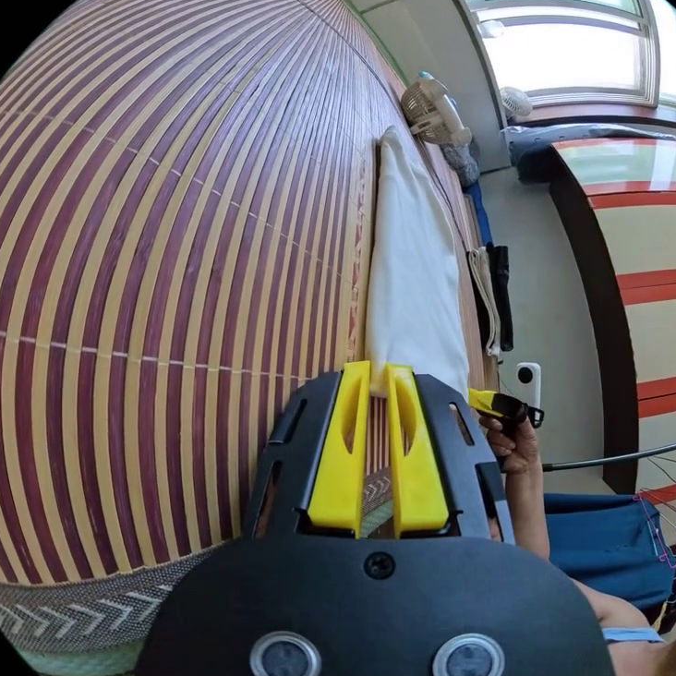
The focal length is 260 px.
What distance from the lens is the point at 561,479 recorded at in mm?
1061

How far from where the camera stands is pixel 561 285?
4.249 ft

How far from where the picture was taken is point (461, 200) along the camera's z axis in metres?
1.29

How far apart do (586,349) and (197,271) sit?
1.90 meters

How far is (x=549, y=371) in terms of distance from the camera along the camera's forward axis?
1.27 metres

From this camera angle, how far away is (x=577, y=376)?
114.3 cm

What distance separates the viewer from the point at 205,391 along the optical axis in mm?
100

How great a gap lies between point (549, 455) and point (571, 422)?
25.4cm

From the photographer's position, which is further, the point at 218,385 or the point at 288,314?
the point at 288,314

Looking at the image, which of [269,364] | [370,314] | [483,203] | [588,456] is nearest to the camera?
[269,364]

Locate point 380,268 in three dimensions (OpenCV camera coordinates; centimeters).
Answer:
(3.8, -6.4, 23.2)

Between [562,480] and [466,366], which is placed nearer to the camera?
[466,366]

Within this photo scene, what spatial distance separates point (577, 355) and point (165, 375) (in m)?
1.89

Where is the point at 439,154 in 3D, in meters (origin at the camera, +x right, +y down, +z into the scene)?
(0.491, -0.980, 1.112)

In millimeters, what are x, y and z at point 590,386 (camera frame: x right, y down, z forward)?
(1535, 258, 1076)

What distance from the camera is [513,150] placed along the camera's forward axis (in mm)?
1198

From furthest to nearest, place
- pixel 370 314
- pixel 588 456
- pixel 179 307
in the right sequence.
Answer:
pixel 588 456
pixel 370 314
pixel 179 307

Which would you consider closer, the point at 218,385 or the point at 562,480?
the point at 218,385

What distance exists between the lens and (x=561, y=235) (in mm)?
1318

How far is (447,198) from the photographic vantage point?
835mm

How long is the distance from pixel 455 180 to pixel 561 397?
151.2 centimetres

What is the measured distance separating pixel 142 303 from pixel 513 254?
2.04 m

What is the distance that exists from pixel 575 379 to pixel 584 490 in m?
0.74
